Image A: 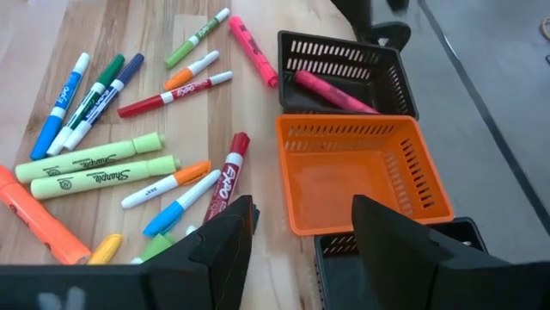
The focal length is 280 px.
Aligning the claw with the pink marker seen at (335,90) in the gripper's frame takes 6 cm to the right and 1 cm up.
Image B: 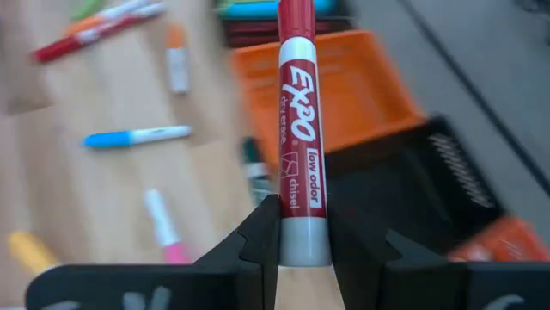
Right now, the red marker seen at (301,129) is 3 cm from the gripper tips.
